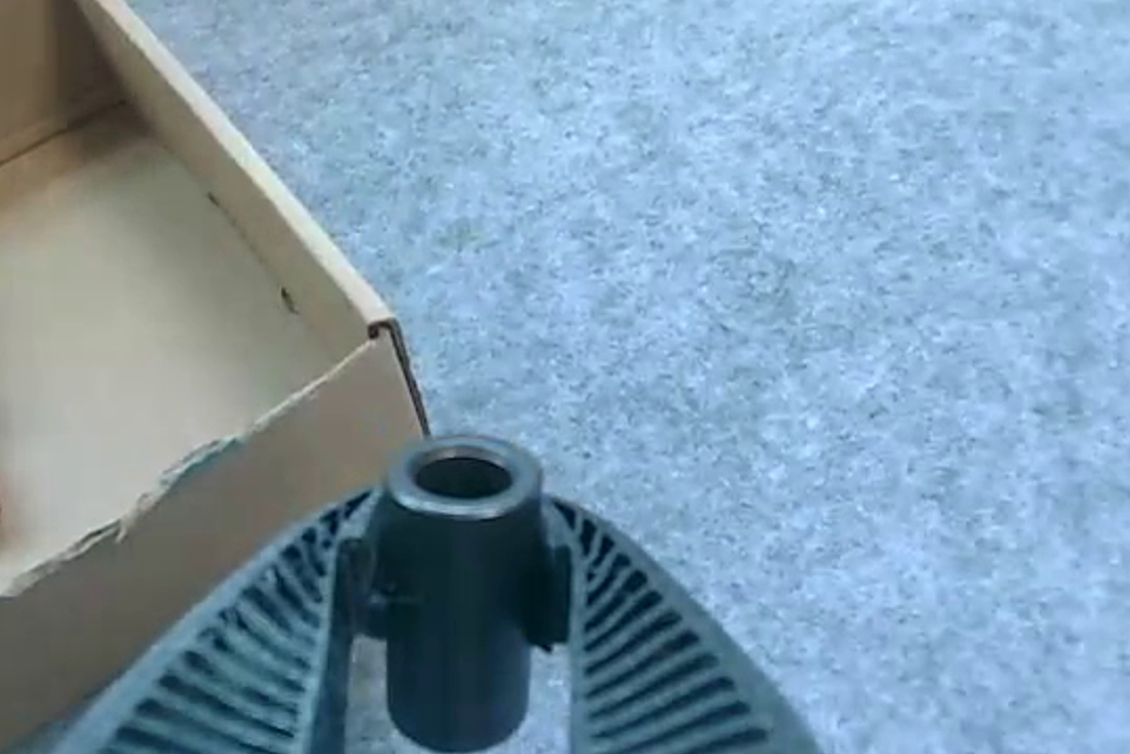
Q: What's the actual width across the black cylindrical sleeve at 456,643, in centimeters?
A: 1.8cm
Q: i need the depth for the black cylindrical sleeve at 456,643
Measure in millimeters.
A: 118mm
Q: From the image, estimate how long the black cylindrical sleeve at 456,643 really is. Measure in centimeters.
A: 4.1cm
